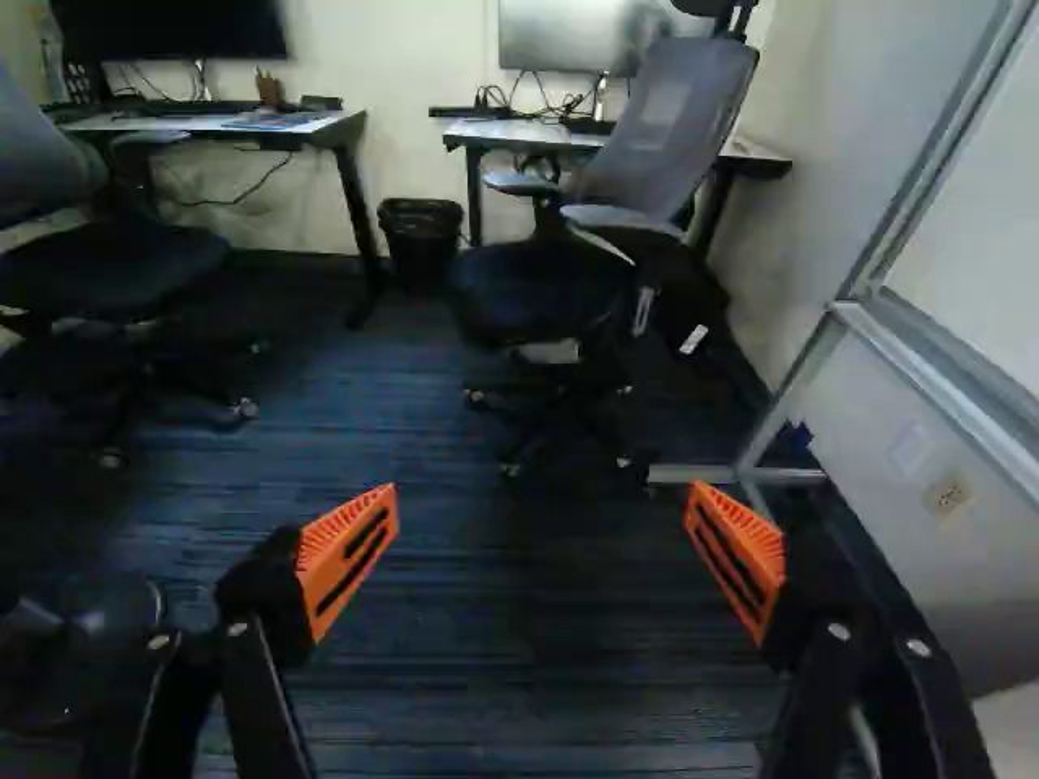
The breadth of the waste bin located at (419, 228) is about 0.31 m.
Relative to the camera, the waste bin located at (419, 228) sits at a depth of 1.76 m.
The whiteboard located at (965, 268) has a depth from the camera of 0.78 m.
